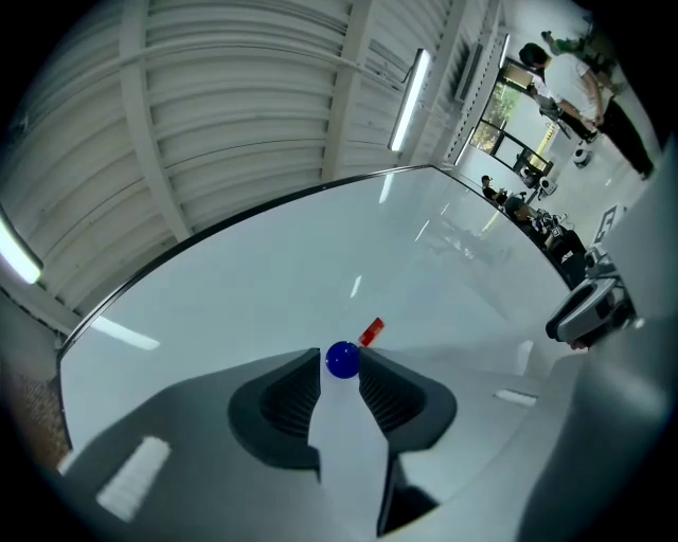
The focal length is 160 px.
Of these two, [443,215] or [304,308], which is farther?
[443,215]

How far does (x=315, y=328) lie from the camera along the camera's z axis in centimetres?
12.7

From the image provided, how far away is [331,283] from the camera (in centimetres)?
15.4

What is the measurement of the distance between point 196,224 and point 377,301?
1556 millimetres

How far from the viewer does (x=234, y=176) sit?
3.330 ft

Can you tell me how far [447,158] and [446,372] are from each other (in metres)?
4.763

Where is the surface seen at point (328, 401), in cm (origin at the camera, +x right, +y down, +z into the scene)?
(-0.8, 9.6, 9.6)

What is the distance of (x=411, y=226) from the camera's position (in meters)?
0.230

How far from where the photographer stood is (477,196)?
16.83 inches

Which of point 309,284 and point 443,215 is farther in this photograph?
point 443,215

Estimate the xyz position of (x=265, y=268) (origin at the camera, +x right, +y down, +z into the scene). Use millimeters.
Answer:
(-75, -1, 153)

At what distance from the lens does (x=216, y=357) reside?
99 millimetres

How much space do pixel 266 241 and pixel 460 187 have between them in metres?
0.599

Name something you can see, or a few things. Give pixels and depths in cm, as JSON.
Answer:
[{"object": "red magnet", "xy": [371, 331], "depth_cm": 13.1}, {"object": "blue magnet", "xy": [343, 360], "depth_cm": 9.7}]

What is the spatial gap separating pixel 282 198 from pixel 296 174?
1.467m

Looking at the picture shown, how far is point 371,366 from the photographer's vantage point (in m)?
0.084

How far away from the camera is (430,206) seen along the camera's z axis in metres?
0.284

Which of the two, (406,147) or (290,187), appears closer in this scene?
(290,187)
